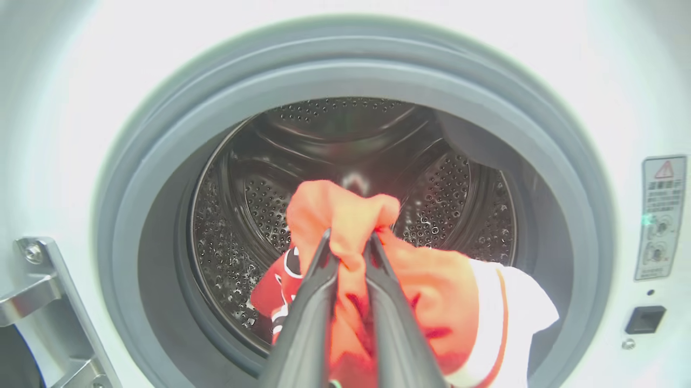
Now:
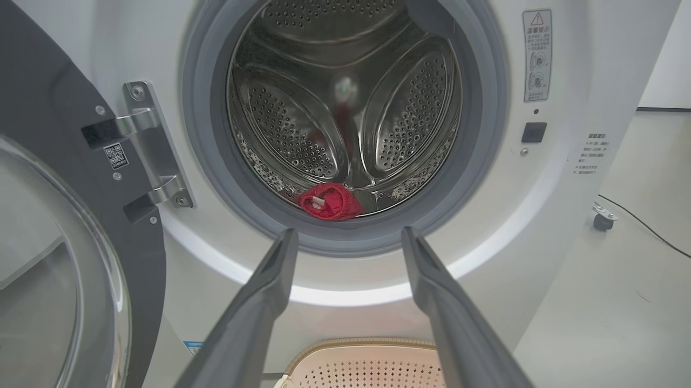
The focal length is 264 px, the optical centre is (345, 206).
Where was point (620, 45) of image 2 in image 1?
out of view
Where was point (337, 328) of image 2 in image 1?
out of view
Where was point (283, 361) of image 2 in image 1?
out of view
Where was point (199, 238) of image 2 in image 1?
out of view
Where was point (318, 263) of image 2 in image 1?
out of view
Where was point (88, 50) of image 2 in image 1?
out of view
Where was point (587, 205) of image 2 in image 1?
out of view
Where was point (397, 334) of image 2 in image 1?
out of view
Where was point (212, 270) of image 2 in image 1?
out of view
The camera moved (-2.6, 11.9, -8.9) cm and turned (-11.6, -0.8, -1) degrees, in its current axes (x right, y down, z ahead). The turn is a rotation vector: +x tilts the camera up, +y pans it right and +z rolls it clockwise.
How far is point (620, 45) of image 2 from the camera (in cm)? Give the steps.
Same point in image 1: out of view, so can't triangulate
Depth ≈ 21.1 cm
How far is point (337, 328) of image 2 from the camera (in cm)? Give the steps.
Same point in image 1: out of view, so can't triangulate
Depth ≈ 42.8 cm
